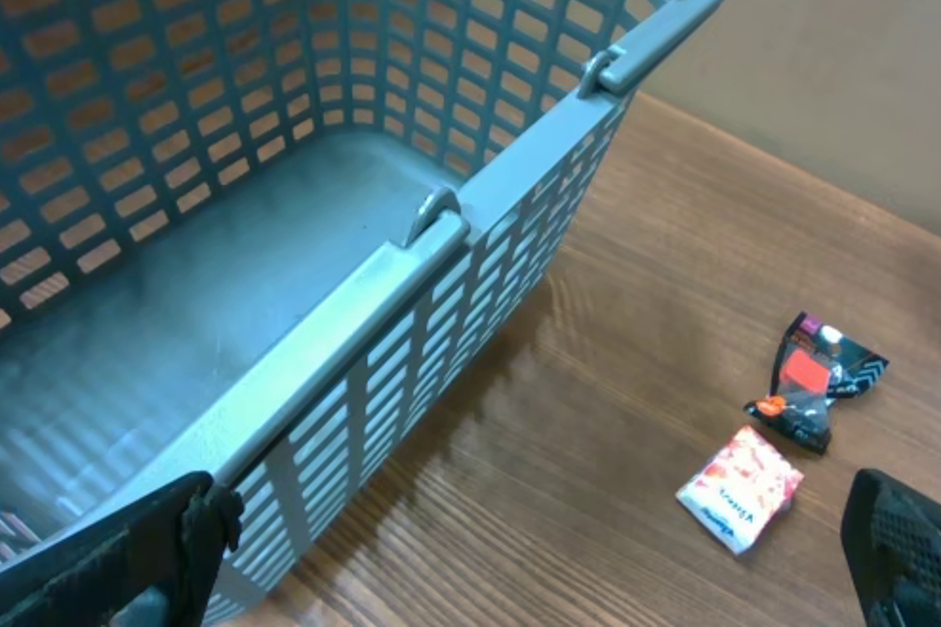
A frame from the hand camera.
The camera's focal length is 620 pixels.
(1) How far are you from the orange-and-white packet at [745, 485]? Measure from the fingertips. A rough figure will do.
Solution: 14 inches
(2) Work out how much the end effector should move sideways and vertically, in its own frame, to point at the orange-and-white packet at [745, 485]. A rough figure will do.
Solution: right by 5 inches / down by 9 inches
